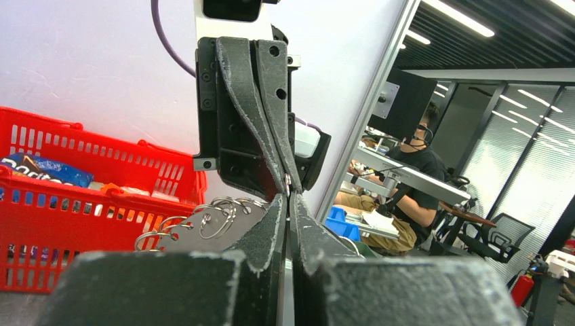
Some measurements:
What's the depth to the spot at (517, 48) in mm?
3617

What's the depth to the spot at (409, 310) in mm?
30

What's the depth to the spot at (348, 100) in mm?
826

What's the depth to the spot at (440, 147) in mm?
4906

